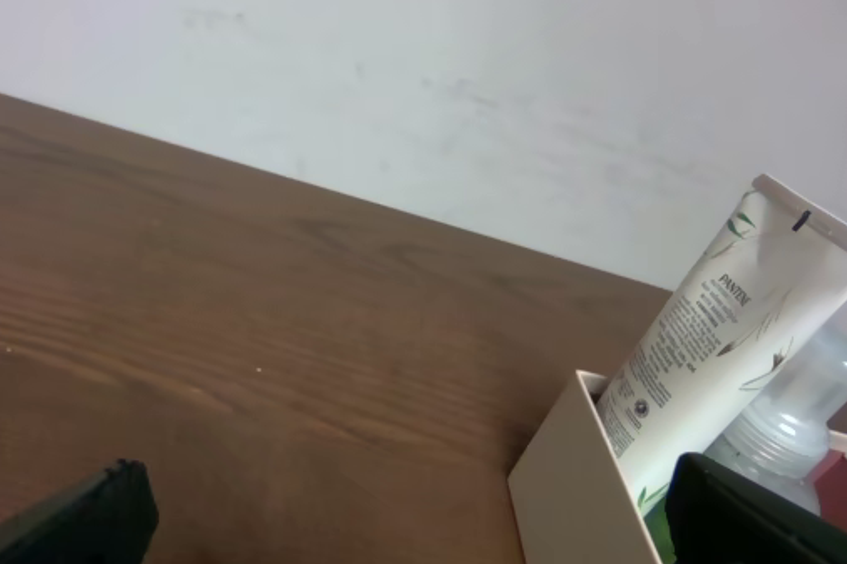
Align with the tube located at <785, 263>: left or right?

right

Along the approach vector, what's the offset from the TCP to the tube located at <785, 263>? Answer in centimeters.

roughly 11.8cm

